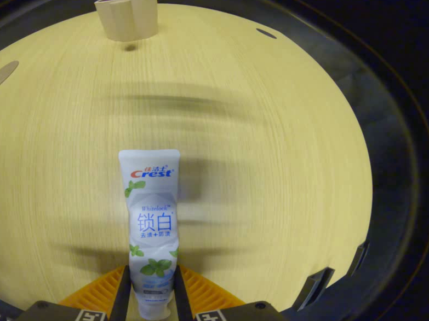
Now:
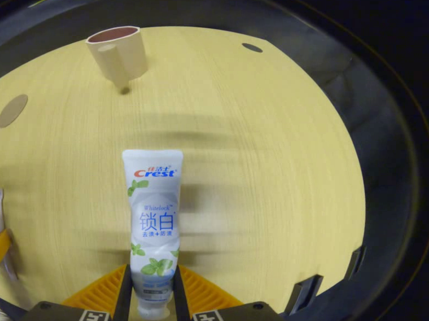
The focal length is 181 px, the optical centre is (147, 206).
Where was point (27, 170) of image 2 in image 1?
[5, 130]
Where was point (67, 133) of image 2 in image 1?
[56, 86]
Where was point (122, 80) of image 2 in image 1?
[129, 37]
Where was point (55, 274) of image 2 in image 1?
[29, 258]
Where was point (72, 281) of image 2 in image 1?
[50, 268]
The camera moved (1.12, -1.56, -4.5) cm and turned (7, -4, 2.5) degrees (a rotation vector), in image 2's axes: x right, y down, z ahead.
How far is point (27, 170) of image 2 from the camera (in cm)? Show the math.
Match in image 1: (5, 130)
Lens distortion: too large to triangulate
Depth by eye ~ 20.2 cm
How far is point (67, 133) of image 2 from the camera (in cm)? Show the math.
Match in image 1: (56, 86)
Lens distortion: too large to triangulate
Depth by eye ~ 19.9 cm
